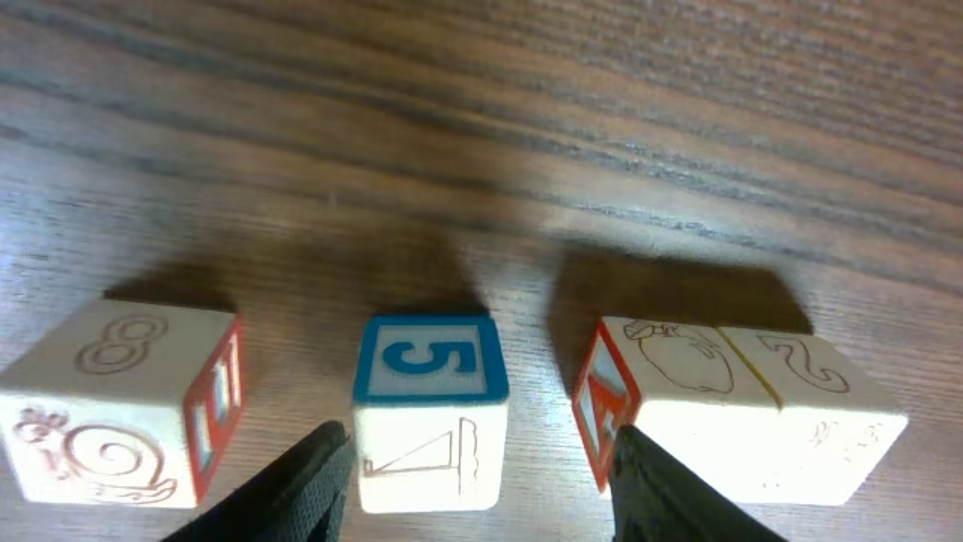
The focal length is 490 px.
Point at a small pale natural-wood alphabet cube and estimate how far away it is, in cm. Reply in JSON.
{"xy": [122, 393], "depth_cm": 8.5}
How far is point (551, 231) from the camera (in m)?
0.109
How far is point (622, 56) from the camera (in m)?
0.093
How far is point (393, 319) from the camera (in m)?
0.113
